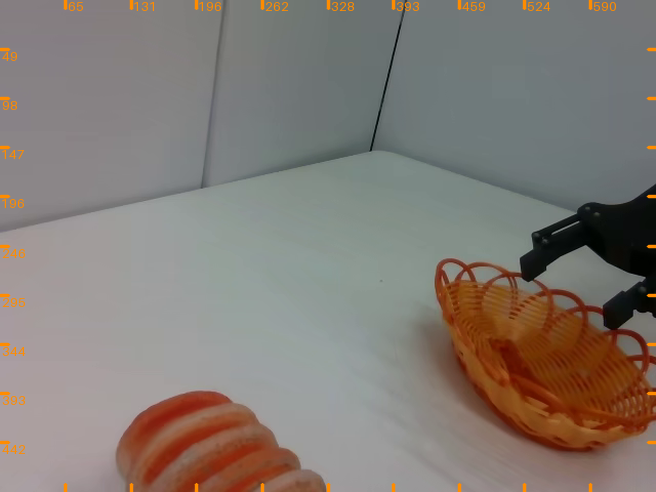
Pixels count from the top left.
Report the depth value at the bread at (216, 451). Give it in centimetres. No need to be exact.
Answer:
23 cm, roughly.
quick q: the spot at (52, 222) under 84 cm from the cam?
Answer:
yes
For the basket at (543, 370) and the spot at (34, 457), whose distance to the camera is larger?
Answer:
The basket at (543, 370).
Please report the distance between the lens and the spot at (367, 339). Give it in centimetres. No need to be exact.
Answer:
About 42 cm.
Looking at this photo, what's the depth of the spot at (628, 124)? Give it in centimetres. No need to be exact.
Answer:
About 75 cm.
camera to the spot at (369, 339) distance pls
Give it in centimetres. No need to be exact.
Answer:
Maybe 42 cm.
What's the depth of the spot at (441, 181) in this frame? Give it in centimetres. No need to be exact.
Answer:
83 cm from the camera.
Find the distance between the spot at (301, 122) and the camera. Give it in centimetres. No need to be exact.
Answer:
It's 73 cm away.
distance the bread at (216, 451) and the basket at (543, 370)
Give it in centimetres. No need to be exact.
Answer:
roughly 26 cm
